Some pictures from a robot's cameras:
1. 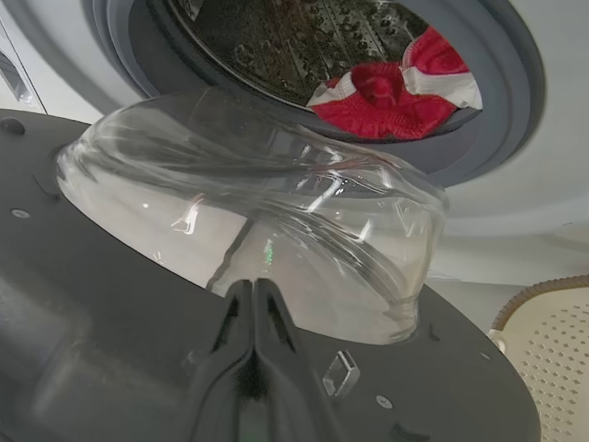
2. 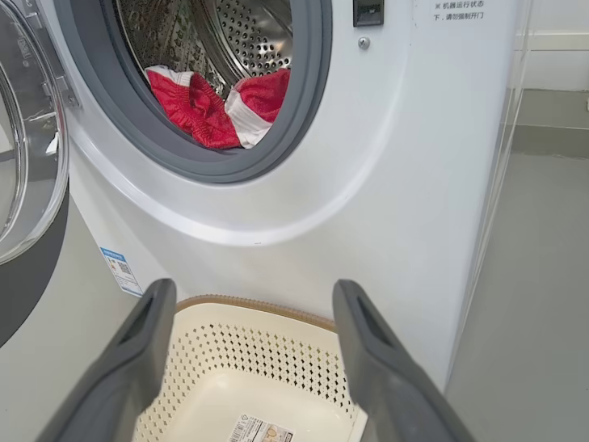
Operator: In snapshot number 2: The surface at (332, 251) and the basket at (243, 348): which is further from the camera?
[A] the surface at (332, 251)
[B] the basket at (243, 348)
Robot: B
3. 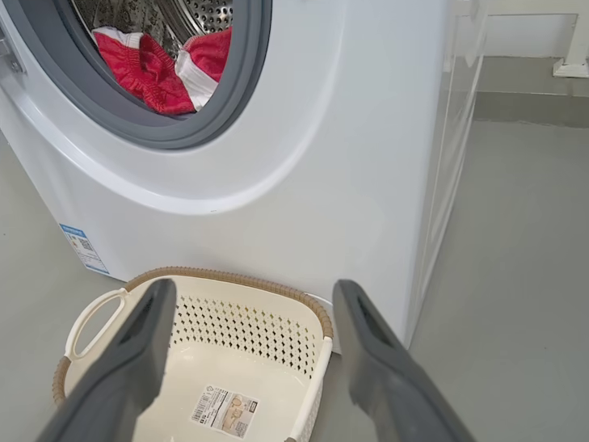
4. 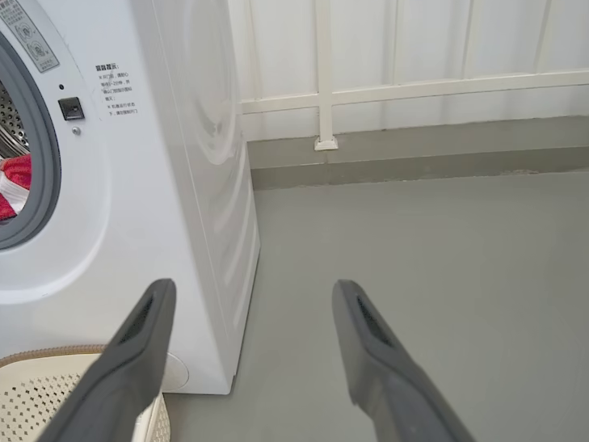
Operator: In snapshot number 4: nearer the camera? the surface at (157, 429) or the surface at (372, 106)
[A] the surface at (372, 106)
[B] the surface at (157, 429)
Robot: B
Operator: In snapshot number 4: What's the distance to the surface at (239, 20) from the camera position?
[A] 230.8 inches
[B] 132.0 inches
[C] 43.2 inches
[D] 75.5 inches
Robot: C
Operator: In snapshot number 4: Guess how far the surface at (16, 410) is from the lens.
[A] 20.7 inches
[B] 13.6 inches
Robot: A
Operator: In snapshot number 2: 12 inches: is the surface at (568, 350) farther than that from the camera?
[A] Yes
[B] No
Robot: A
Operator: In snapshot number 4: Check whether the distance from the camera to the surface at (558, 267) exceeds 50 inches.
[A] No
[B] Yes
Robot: A
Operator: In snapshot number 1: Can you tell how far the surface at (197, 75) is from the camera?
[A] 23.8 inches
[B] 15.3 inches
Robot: B
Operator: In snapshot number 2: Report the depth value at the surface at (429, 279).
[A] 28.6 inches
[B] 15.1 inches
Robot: B
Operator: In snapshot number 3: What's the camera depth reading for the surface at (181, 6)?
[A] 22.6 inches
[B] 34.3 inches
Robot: A
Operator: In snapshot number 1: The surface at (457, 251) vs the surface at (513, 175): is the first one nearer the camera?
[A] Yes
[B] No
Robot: B
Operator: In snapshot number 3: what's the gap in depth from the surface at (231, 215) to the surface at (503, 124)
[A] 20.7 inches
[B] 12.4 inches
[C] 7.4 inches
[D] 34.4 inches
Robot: A
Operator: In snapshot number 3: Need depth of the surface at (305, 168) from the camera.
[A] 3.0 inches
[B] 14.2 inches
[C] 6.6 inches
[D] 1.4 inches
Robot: B
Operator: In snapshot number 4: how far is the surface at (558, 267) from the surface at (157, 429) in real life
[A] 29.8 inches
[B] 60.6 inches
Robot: A
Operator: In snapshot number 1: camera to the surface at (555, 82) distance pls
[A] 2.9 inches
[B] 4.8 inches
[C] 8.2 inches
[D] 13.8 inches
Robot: C
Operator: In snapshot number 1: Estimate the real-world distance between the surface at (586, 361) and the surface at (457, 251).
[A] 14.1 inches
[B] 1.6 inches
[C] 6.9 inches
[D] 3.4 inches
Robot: C
